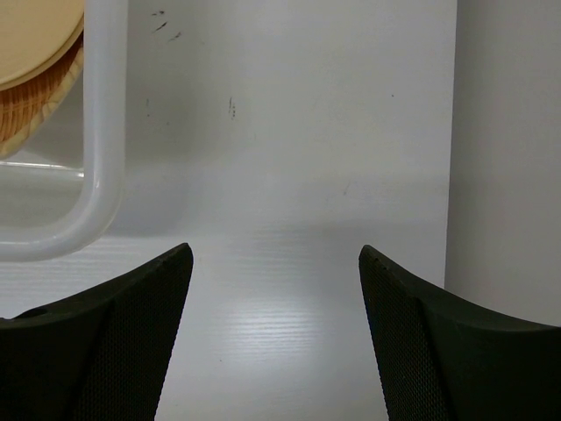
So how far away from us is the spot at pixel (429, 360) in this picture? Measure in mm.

Roughly 75 millimetres.

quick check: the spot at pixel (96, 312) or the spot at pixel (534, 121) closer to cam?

The spot at pixel (96, 312).

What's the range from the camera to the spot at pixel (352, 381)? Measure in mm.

Roughly 350 millimetres.

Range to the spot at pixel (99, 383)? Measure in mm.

Roughly 78 millimetres.

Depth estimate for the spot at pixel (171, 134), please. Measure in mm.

Roughly 294 millimetres.

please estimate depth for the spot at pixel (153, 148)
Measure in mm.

Roughly 291 millimetres.

